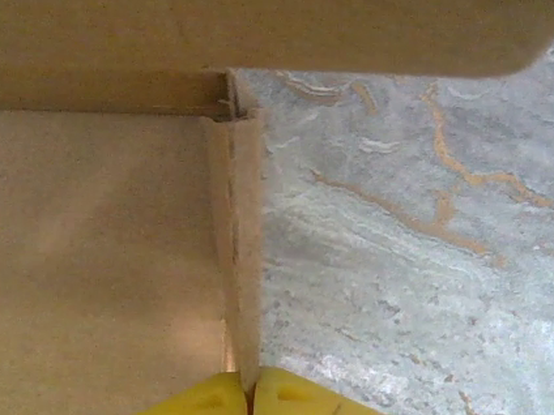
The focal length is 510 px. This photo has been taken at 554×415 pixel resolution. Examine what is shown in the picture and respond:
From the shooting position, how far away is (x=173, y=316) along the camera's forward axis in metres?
0.130

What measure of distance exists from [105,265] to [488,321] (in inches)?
3.72

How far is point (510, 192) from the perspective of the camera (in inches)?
4.59

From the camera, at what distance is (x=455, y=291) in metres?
0.122

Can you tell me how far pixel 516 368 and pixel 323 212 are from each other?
0.059m

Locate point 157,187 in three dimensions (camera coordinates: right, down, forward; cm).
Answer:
(-2.9, -0.5, 12.4)

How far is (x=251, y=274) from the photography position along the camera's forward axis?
122 mm

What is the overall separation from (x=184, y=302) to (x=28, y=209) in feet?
0.156

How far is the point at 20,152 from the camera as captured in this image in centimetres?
12.5

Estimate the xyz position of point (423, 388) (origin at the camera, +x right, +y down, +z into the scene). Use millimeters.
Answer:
(36, 44, 127)

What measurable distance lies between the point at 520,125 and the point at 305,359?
73 mm

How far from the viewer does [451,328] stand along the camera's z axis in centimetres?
12.3

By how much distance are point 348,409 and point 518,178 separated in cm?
6.9

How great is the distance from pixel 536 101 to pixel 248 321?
0.080m

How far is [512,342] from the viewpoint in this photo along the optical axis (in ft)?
0.403

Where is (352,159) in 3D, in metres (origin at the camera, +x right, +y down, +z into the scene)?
(0.017, -0.011, 0.118)

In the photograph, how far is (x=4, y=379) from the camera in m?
0.139

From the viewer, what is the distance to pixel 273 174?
0.119m
